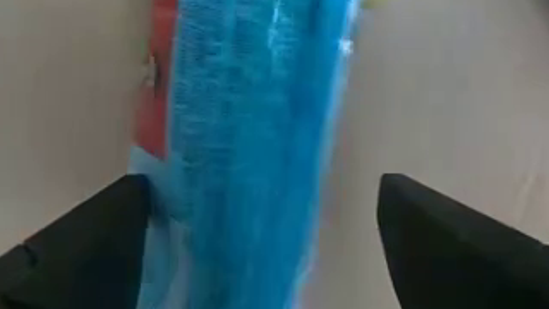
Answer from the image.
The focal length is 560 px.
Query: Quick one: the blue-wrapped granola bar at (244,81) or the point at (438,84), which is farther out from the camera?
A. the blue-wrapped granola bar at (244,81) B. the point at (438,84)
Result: B. the point at (438,84)
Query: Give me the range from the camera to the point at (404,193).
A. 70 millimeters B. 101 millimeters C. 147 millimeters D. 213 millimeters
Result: B. 101 millimeters
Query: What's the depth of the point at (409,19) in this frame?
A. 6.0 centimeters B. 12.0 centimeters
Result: B. 12.0 centimeters
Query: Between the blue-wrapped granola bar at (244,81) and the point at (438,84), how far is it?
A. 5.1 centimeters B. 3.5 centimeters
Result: A. 5.1 centimeters
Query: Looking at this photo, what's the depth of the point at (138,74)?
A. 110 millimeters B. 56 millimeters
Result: A. 110 millimeters
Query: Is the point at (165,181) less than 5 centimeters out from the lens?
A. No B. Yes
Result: A. No
